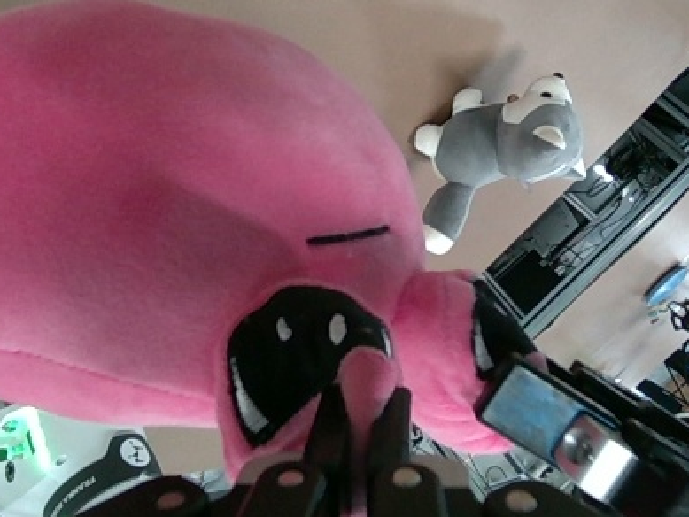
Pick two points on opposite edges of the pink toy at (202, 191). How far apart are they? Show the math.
Actual span ≈ 12.3 cm
Opposite edges: (125, 424), (256, 31)
Apparent span = √((256 - 125)² + (424 - 31)²) = 414 px
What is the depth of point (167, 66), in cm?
19.7
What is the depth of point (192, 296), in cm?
18.6
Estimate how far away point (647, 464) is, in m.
0.228
